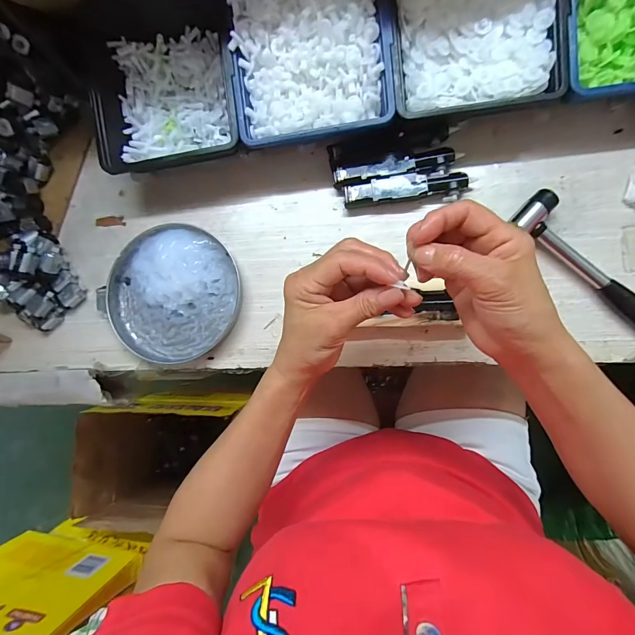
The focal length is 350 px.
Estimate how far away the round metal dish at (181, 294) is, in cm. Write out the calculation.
Edge pixels: (173, 223), (173, 366)
Actual span ≈ 15.3 cm
Span in pixels = 366 − 223 = 143 px
Distance = focal length × actual span / span in pixels = 350 × 15.3 / 143 = 37.4 cm
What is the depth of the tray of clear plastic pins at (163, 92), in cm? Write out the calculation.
Edge pixels: (92, 111), (233, 90)
Actual span ≈ 15.0 cm
Span in pixels = √((233 − 92)² + (111 − 90)²) = 143 px
Distance = focal length × actual span / span in pixels = 350 × 15.0 / 143 = 36.7 cm
